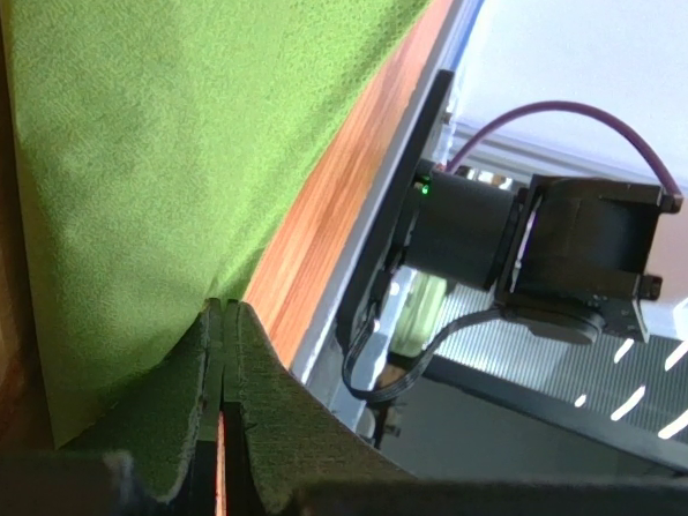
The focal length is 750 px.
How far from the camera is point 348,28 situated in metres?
0.132

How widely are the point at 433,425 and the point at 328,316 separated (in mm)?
4045

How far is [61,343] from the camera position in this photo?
95mm

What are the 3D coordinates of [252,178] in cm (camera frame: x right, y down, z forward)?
(-1.6, -1.4, 13.0)

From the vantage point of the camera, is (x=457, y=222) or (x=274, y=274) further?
(x=457, y=222)

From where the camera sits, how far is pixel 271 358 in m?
0.111

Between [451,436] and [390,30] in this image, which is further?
[451,436]

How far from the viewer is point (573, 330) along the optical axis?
1.402 feet

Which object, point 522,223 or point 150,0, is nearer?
point 150,0

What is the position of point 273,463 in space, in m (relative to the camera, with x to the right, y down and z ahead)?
(-0.007, 0.020, 0.074)

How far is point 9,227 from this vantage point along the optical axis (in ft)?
0.272

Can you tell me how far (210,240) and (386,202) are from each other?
323 mm

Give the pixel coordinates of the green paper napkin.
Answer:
(169,25)

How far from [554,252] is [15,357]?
14.33 inches

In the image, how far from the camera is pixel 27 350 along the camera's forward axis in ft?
0.317

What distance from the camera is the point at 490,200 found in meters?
0.448

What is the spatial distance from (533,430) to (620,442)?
0.419m

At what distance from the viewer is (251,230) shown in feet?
0.472
